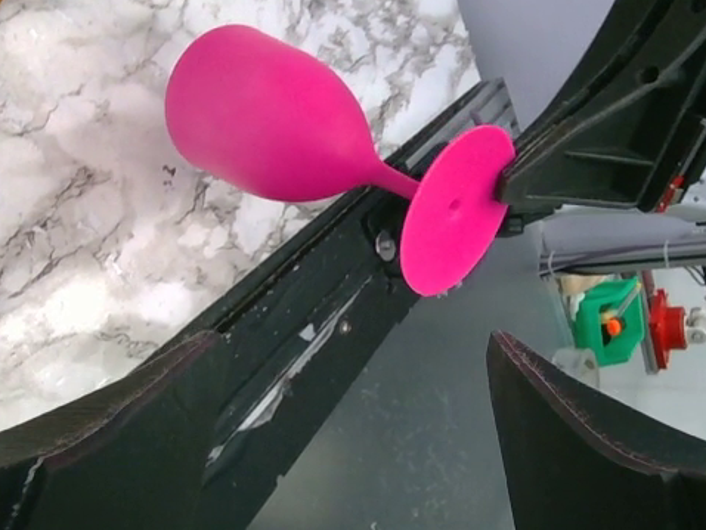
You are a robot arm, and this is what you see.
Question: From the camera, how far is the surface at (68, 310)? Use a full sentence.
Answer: The distance from the camera to the surface at (68, 310) comes out to 334mm.

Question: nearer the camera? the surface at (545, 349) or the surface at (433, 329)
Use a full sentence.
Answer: Measured from the camera, the closer of the surface at (545, 349) and the surface at (433, 329) is the surface at (433, 329).

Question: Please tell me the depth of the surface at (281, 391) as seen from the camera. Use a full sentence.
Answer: Along the camera's viewing axis, the surface at (281, 391) is 451mm out.

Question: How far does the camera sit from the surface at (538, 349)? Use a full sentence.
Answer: Seen from the camera, the surface at (538, 349) lies at a depth of 867mm.

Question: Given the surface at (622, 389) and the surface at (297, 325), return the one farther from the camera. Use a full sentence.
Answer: Of the surface at (622, 389) and the surface at (297, 325), the more remote from the camera is the surface at (622, 389).

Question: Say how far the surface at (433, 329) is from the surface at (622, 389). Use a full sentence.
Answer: The direct distance between the surface at (433, 329) and the surface at (622, 389) works out to 2793mm.

